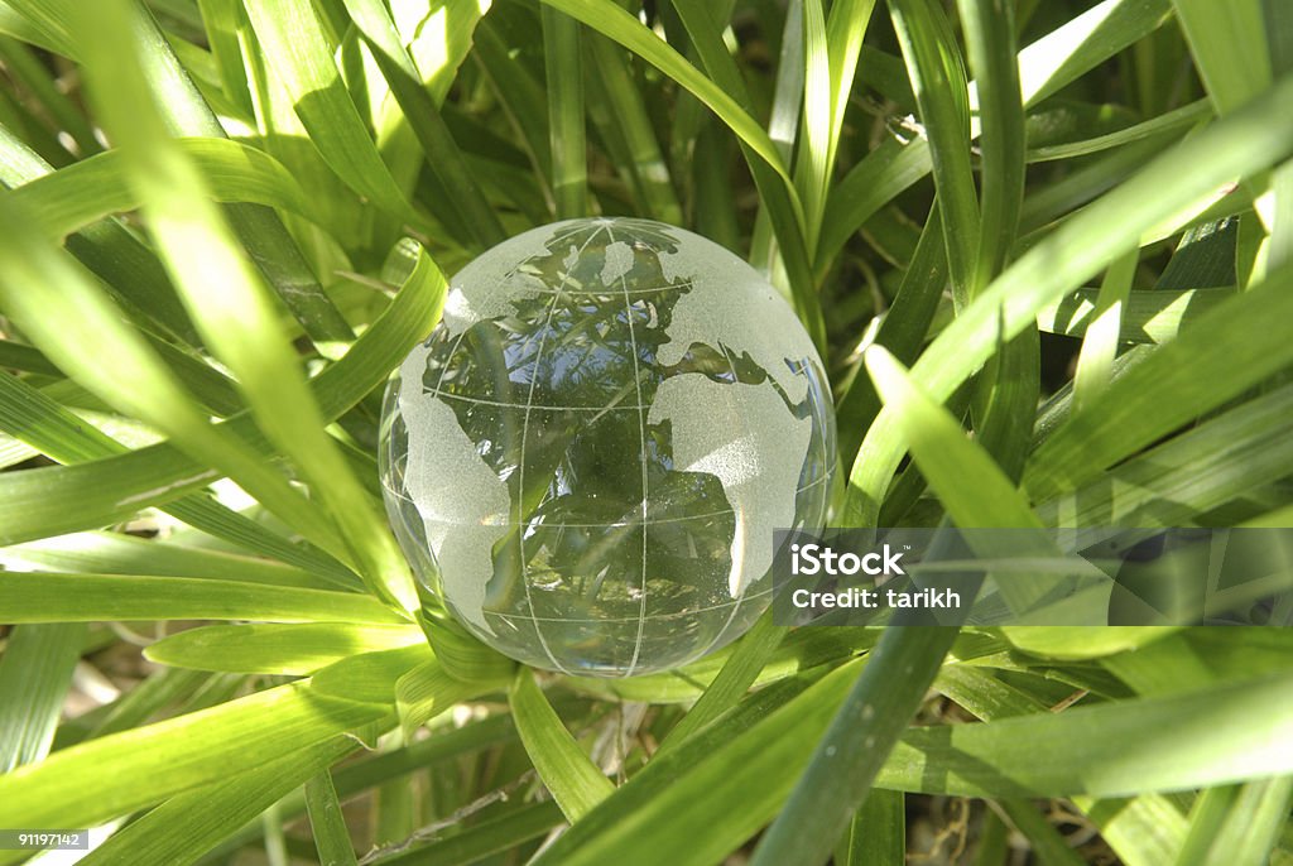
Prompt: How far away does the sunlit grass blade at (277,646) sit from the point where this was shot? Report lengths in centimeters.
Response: About 22.7 centimetres

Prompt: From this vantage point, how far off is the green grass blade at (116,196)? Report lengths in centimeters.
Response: About 19.3 centimetres

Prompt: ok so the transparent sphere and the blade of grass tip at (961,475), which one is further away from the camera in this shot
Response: The transparent sphere

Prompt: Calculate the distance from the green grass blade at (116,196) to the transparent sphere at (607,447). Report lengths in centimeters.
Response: About 7.2 centimetres

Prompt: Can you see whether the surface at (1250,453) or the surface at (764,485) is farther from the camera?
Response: The surface at (764,485)

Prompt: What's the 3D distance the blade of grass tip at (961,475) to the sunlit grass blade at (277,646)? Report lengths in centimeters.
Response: About 11.5 centimetres

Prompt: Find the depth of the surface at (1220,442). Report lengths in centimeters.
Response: About 18.0 centimetres

